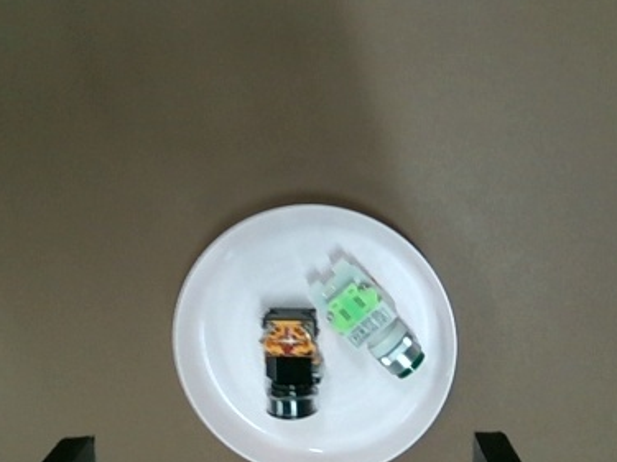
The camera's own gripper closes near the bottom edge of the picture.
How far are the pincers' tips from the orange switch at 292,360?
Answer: 24.2 centimeters
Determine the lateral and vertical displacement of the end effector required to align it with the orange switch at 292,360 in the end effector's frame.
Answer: left: 0.9 centimeters, then down: 6.1 centimeters
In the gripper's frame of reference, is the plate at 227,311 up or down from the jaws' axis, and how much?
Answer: down: 3.8 centimeters
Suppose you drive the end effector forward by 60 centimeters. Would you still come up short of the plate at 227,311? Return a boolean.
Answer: false
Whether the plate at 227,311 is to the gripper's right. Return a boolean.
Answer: false
